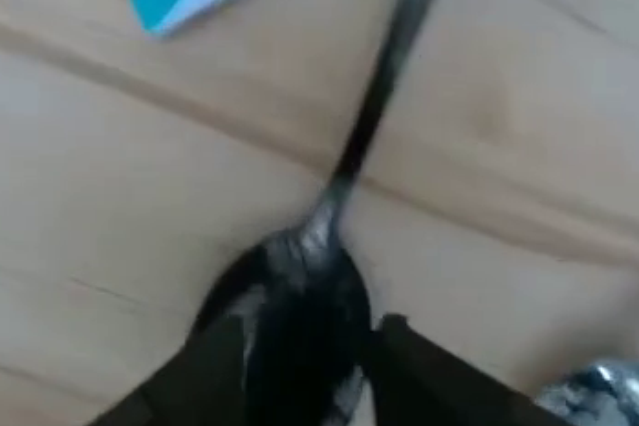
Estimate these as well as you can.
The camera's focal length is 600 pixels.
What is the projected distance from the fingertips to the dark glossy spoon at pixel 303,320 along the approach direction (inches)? 0.9in.
